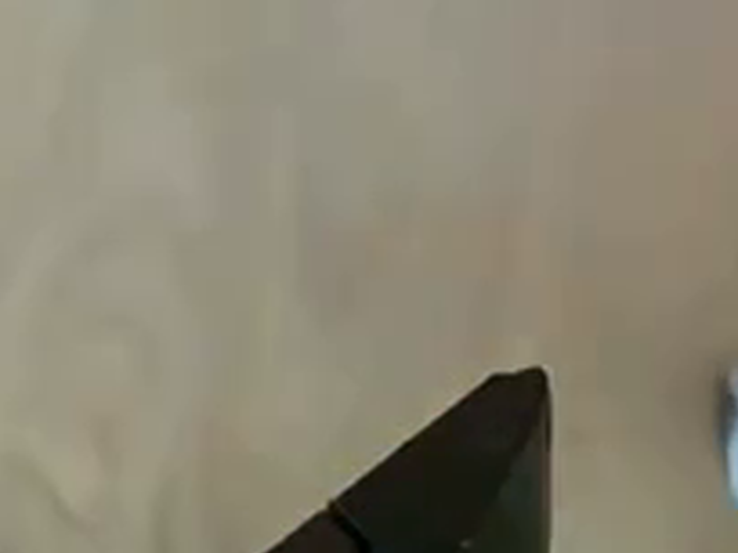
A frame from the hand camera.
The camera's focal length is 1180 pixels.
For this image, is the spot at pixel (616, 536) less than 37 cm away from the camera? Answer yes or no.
Yes.

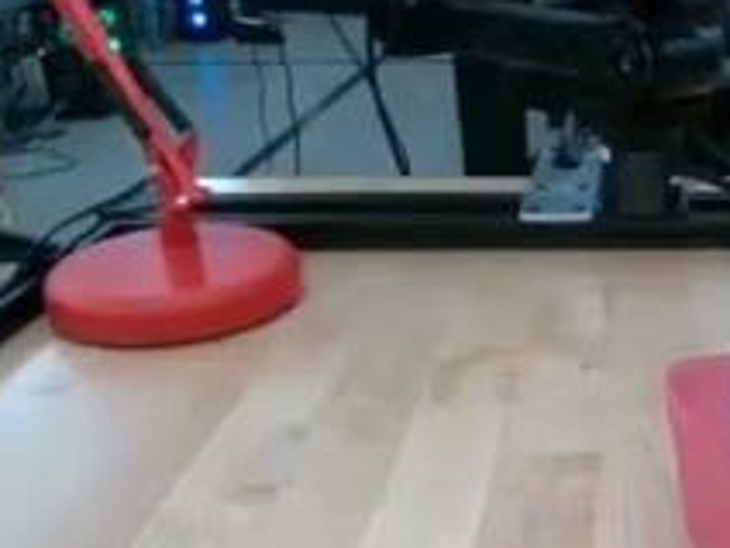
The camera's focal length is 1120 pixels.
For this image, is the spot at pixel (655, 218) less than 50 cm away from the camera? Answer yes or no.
No.

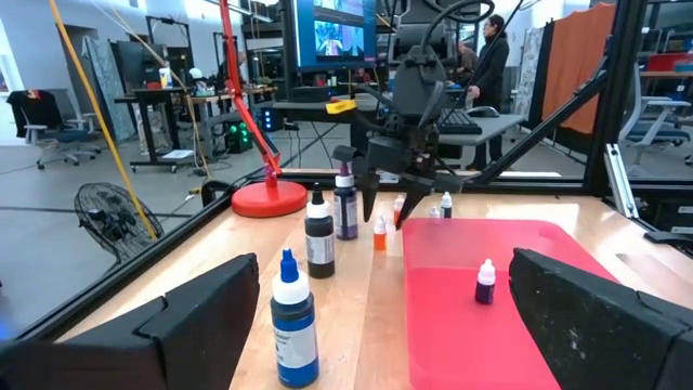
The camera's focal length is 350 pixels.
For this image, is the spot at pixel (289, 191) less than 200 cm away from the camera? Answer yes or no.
Yes.

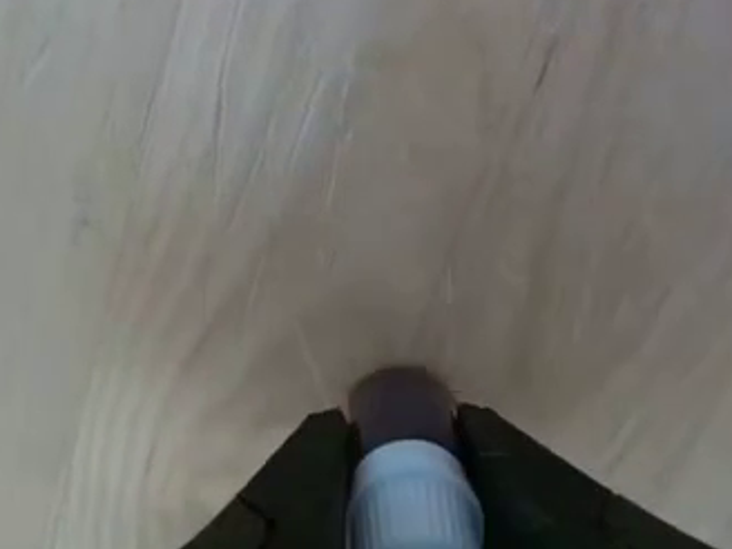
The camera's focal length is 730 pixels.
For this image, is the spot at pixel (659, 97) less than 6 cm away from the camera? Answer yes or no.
No.

